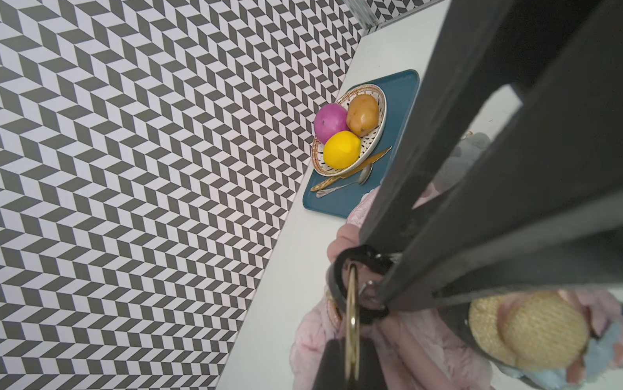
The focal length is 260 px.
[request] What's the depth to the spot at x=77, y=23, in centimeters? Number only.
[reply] 40.3
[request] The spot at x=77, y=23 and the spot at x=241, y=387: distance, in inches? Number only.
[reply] 24.6
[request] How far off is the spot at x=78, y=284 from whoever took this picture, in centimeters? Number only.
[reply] 47.0
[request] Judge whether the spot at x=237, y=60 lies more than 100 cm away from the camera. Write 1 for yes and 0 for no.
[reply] 0
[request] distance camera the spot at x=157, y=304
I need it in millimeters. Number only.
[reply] 549
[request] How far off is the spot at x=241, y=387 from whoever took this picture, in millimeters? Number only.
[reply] 511
